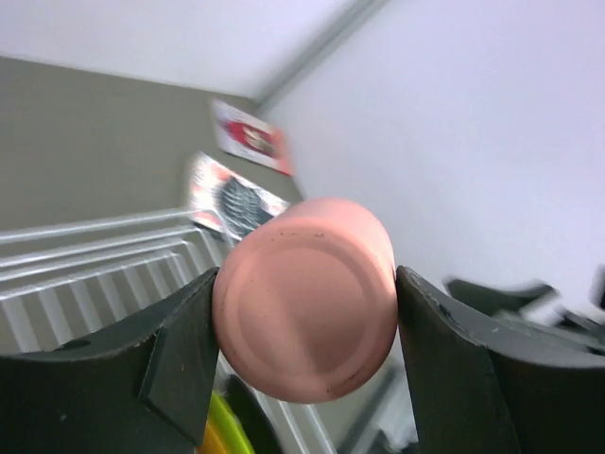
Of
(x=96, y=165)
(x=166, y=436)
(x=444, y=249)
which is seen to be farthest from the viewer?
(x=444, y=249)

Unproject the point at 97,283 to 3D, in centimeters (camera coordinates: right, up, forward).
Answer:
(-24.8, -6.6, 43.3)

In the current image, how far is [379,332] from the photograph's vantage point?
0.378 feet

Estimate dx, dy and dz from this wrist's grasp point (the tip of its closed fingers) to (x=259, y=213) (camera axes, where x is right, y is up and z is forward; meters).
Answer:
(-0.089, 0.045, 0.529)

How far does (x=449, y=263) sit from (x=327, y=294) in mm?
715

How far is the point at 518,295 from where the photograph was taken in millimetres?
375

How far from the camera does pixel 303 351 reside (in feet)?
0.39

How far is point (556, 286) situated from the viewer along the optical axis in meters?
0.68

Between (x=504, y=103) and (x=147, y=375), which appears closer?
(x=147, y=375)

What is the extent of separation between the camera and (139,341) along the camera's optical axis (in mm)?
76

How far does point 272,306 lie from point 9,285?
38.4 centimetres

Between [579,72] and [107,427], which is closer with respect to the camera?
[107,427]

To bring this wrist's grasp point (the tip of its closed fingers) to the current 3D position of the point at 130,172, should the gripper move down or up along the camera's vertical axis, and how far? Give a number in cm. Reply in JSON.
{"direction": "up", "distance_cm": 10.0}

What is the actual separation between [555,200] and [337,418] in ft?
1.77

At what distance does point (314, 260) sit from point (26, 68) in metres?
0.58

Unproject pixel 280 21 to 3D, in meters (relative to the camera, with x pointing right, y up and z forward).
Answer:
(-0.051, 0.390, 0.693)

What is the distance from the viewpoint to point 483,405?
0.219ft

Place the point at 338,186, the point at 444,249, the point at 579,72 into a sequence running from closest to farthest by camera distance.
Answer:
the point at 579,72, the point at 444,249, the point at 338,186

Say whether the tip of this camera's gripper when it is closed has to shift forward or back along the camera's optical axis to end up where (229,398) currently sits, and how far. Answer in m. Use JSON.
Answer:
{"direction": "forward", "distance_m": 0.240}

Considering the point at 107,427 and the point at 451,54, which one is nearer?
the point at 107,427

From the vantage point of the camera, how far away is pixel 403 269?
137 mm

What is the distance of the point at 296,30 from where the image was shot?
0.75 m

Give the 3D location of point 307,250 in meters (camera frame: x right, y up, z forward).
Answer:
(0.000, -0.007, 0.115)

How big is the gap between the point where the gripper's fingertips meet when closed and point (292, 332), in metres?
0.04

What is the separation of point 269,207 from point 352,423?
413 millimetres

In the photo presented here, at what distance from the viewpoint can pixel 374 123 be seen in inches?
31.11

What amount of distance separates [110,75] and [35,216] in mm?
298
